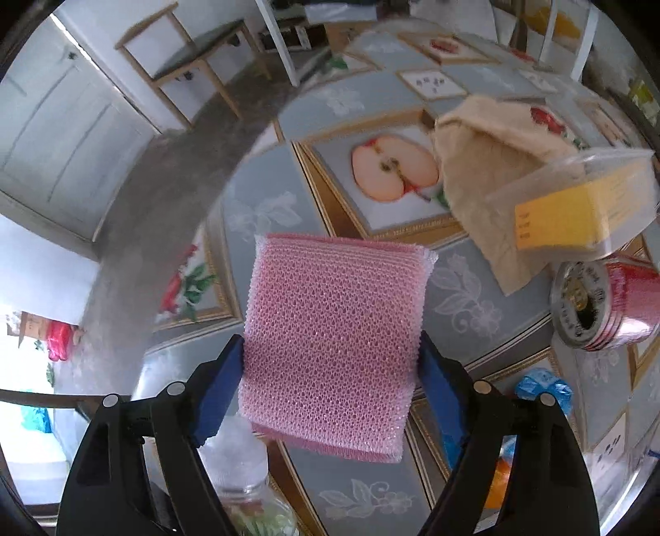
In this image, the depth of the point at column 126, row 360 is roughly 31.6 inches.
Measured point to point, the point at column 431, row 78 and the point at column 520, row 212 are 7.8 inches apart.
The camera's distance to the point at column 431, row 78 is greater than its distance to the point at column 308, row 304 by 4.2 inches.
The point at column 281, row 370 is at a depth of 4.0 inches.
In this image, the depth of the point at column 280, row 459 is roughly 5.2 inches.
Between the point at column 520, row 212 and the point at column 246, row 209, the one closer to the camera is the point at column 520, row 212.
